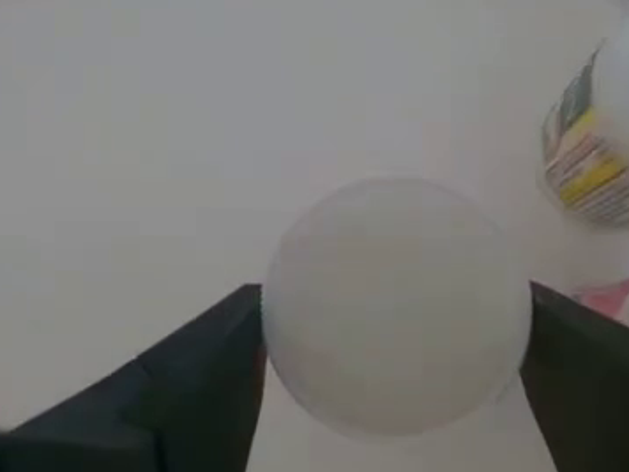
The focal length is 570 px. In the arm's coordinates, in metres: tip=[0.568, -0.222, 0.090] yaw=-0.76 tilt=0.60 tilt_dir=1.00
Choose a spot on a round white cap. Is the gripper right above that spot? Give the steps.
Round white cap: pixel (394, 287)
Where the gripper would land: (393, 310)
Offset right in the picture ≈ 0.001 m
Offset up in the picture ≈ 0.003 m
Picture right, in the arm's axes = (cos(yaw), sin(yaw)) = (cos(-0.76), sin(-0.76)) = (0.725, -0.689)
Picture up, in the arm's axes = (-sin(yaw), cos(yaw)) = (0.689, 0.725)
Move = offset right × picture right + offset up × picture up = 0.001 × (0.725, -0.689) + 0.003 × (0.689, 0.725) = (0.003, 0.001) m
New position = tip + move = (0.568, -0.222) + (0.003, 0.001) = (0.571, -0.221) m
Distance to move = √(0.003² + 0.001²) = 0.003 m
Lined up (within 0.02 m)? 0.003 < 0.02, so yes
